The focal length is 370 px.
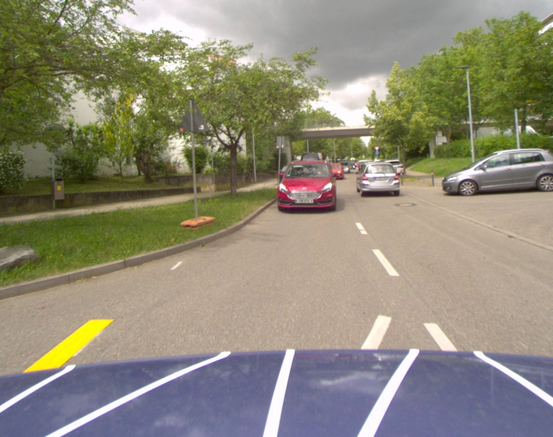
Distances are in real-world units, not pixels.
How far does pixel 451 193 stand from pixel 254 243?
951 cm

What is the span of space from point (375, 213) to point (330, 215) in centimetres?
155

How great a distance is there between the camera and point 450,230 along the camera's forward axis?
8.85 m

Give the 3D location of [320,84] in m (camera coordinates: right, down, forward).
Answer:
(1.54, -4.66, 12.19)

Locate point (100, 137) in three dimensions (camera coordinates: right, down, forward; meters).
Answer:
(-9.60, -4.48, 20.10)

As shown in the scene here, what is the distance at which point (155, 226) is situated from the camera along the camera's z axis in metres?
10.1

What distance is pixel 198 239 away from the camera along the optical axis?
7.90 meters

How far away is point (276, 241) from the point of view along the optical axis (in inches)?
314

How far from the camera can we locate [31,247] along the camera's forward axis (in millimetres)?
7364

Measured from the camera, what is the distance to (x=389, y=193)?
1461 centimetres

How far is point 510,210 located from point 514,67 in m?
9.40

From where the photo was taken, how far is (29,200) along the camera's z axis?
1373 cm

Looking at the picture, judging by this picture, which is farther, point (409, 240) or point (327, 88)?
point (327, 88)

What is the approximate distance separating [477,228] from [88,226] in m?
10.1

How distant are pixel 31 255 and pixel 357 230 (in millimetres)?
6927

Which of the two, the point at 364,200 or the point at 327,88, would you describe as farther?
the point at 364,200

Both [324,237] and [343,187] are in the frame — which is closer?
[324,237]

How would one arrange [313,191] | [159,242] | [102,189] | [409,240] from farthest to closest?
[102,189] > [313,191] > [409,240] > [159,242]

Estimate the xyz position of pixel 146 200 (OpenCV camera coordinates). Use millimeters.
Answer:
(-6081, -930, 17578)

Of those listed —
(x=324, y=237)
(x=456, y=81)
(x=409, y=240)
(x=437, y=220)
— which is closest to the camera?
(x=409, y=240)

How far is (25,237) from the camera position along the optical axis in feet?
28.5

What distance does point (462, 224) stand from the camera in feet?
30.4

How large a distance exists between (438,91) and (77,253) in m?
30.0
